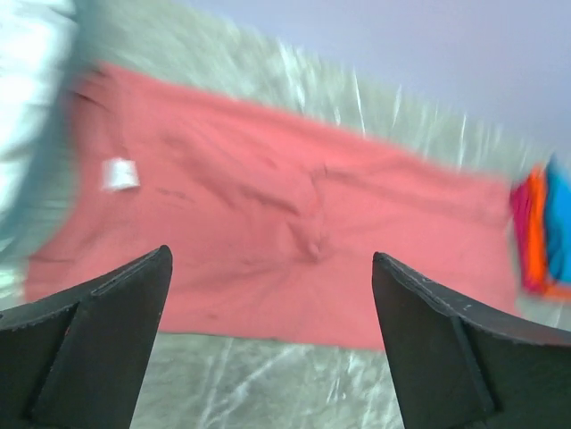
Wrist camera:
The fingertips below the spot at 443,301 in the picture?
no
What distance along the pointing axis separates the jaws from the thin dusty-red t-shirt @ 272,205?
0.184m
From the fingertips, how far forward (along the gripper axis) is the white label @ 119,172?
0.174m
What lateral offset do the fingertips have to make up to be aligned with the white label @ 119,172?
left: 0.162m
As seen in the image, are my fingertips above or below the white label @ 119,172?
below
